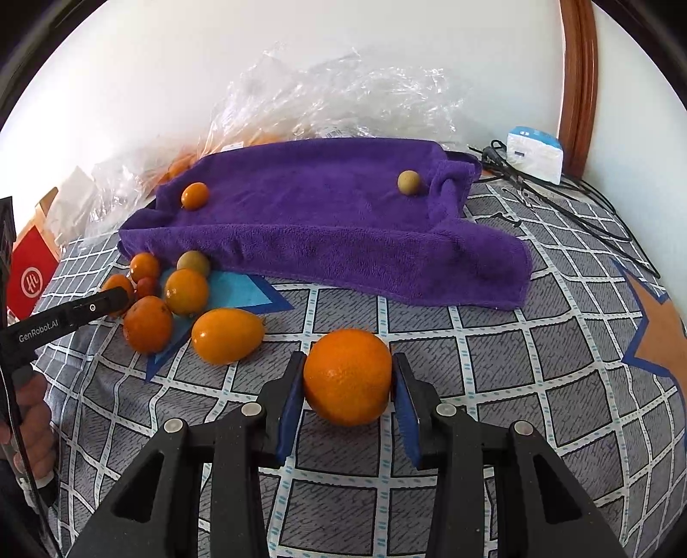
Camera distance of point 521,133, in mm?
273 millimeters.
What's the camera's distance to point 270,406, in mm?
79 millimeters.
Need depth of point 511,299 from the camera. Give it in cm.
14.1 centimeters.
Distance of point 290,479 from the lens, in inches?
3.7 inches.
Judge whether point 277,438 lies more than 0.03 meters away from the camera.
Yes.
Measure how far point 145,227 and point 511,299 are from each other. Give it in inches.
13.8 inches.
